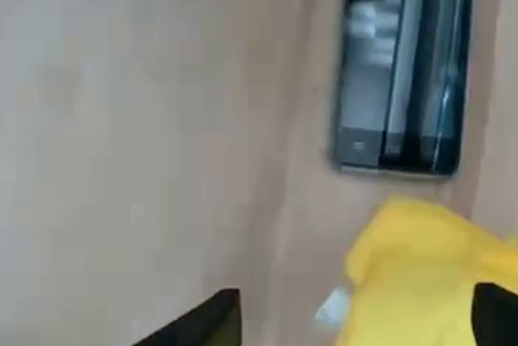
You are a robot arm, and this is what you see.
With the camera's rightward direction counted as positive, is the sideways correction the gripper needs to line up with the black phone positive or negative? positive
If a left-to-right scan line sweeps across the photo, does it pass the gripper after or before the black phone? before
